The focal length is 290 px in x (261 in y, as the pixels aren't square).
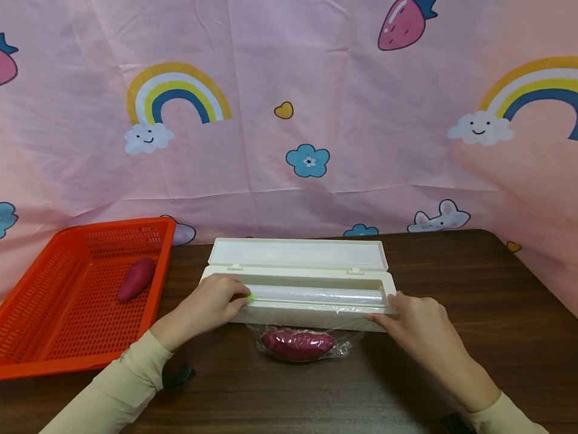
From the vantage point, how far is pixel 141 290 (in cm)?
57.0

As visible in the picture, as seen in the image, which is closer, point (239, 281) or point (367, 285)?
point (239, 281)

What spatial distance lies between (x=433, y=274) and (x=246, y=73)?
56.1 cm

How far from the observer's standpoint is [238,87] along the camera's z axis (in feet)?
1.546

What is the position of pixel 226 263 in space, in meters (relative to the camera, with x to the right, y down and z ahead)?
(-0.120, 0.100, 0.548)

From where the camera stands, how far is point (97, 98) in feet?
1.523

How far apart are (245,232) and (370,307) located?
34.5cm

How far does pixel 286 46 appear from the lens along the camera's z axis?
44.6 cm

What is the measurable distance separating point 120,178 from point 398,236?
0.660 meters

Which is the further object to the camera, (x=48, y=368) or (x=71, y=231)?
(x=71, y=231)

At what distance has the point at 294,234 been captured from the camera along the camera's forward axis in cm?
71.0

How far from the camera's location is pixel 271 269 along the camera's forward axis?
538mm

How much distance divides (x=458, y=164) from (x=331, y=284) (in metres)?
0.372

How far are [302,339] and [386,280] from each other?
7.22 inches

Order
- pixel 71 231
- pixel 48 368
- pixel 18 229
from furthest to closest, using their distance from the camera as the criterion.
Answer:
pixel 71 231, pixel 18 229, pixel 48 368

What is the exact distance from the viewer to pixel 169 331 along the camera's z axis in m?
0.360

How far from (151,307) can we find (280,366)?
9.23 inches

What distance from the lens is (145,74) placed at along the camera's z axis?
461 mm

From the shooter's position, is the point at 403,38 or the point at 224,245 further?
the point at 224,245

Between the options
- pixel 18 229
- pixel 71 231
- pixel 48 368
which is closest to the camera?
pixel 48 368

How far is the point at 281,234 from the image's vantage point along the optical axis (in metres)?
0.710

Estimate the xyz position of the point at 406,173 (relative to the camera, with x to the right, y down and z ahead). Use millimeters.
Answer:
(242, -100, 624)

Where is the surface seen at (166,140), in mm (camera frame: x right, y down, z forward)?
(-237, -163, 541)
